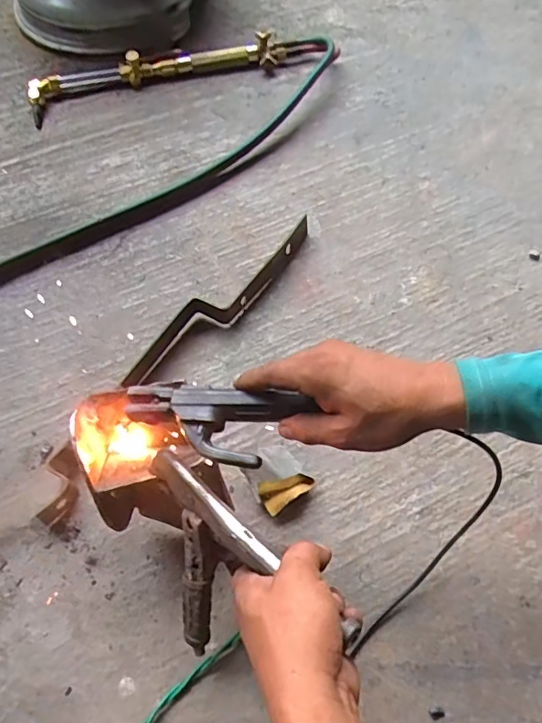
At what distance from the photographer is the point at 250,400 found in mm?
410

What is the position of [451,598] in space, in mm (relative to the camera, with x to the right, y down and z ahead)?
(181, 238, 516)

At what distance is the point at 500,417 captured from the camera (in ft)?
1.166

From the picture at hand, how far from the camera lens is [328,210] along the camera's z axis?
0.769 metres

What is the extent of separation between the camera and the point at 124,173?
816 millimetres

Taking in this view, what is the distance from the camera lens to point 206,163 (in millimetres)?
828

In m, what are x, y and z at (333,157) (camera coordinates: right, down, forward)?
(0.098, -0.319, 0.804)

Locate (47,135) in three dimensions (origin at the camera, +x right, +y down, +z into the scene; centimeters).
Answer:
(-37.6, -38.0, 86.5)

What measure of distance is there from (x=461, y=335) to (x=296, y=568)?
430 mm

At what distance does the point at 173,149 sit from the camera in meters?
0.831

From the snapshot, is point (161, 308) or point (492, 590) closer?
point (492, 590)

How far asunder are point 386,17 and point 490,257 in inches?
21.98

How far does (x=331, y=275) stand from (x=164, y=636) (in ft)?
1.574

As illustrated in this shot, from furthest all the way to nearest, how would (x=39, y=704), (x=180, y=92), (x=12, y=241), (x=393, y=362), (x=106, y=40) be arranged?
(x=106, y=40) > (x=180, y=92) > (x=12, y=241) > (x=39, y=704) > (x=393, y=362)

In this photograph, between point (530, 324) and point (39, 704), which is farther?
point (530, 324)

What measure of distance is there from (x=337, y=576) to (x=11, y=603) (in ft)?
1.103

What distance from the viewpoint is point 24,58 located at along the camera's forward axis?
3.163ft

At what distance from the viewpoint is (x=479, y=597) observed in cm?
51.5

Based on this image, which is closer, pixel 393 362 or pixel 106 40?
pixel 393 362

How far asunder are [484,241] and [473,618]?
48.7 centimetres

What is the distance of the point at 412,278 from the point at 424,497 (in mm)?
295

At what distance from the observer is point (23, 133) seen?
2.861 ft

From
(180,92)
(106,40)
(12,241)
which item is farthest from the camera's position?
(106,40)
